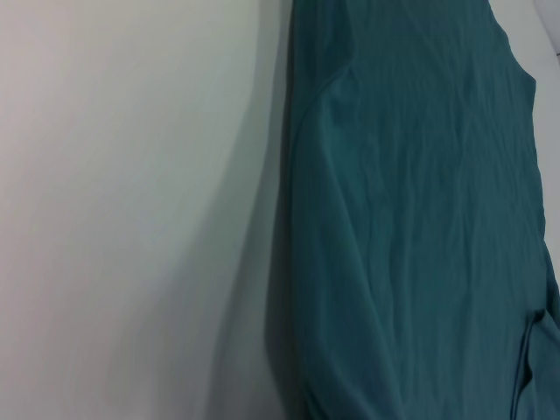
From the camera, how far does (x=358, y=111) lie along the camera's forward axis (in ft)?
1.098

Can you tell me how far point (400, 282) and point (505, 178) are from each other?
316 mm

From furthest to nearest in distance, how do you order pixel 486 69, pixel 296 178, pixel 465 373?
pixel 486 69 → pixel 465 373 → pixel 296 178

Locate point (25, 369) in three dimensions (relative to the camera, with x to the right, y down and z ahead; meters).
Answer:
(-0.066, 0.042, 0.144)

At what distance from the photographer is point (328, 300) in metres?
0.259

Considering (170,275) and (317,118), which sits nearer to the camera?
(170,275)

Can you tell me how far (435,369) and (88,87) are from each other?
0.266 m

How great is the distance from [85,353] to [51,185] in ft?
0.167

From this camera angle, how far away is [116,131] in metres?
0.186

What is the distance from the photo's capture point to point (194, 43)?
22.8cm

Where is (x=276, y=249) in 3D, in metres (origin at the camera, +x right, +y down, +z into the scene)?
(0.001, 0.017, 0.241)

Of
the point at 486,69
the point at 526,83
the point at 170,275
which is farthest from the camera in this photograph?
the point at 526,83

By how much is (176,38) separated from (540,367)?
0.463 meters

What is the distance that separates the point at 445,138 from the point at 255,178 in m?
0.269

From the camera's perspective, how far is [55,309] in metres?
0.155

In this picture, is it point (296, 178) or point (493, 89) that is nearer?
point (296, 178)

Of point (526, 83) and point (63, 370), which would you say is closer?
point (63, 370)

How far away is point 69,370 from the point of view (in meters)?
0.154

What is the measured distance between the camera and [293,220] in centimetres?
25.4

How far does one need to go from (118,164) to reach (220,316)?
68mm

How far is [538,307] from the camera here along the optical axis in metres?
0.555

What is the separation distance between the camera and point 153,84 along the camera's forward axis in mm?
204

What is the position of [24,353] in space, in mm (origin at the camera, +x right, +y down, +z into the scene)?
(-67, 38, 145)
